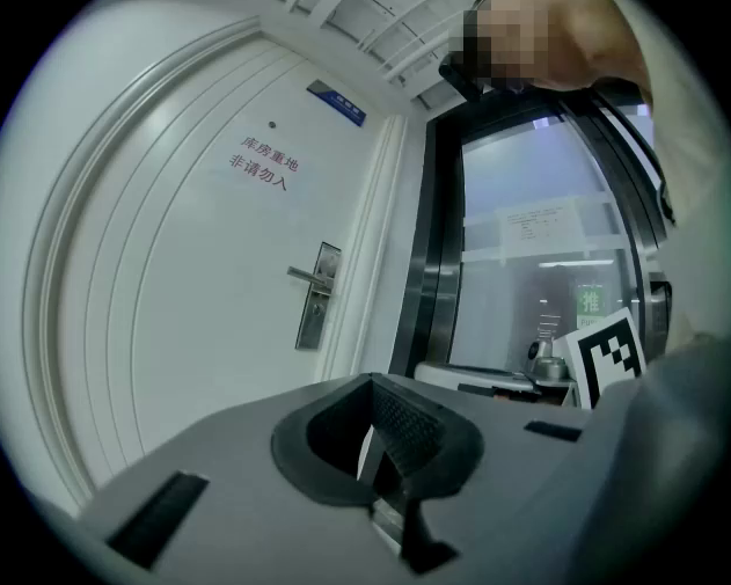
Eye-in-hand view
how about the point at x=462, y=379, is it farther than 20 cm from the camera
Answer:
no
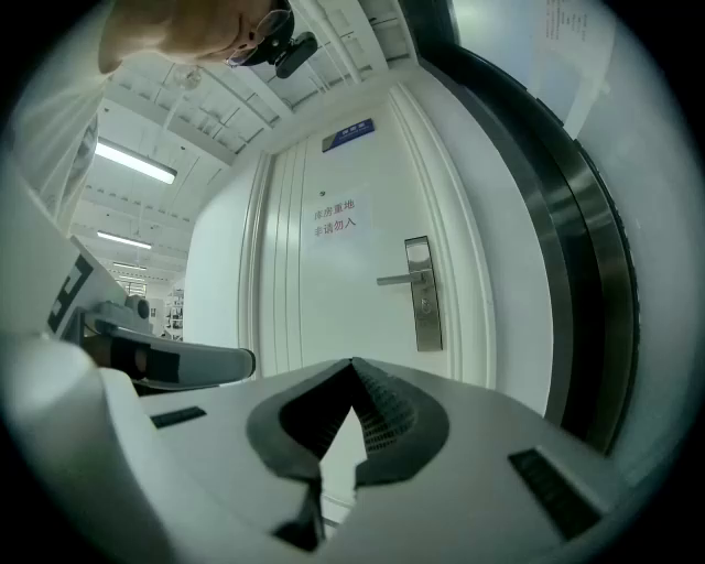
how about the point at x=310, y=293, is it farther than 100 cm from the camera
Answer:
no
